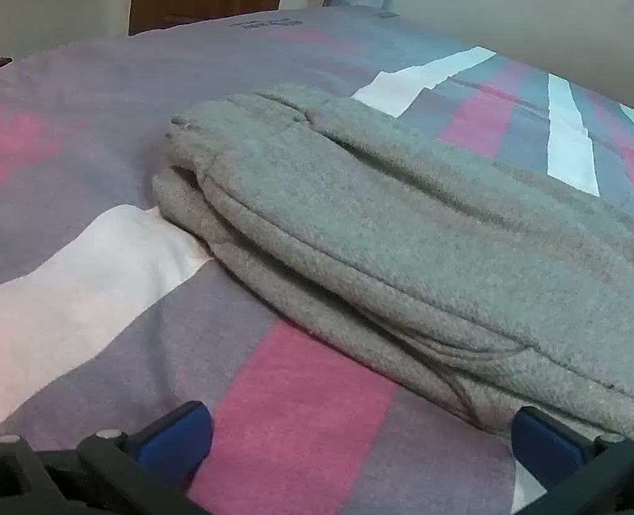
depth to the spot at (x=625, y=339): 19 cm
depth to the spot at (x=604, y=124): 64 cm
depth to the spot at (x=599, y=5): 126 cm
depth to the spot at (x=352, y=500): 12 cm
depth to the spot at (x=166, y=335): 17 cm
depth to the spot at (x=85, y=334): 16 cm
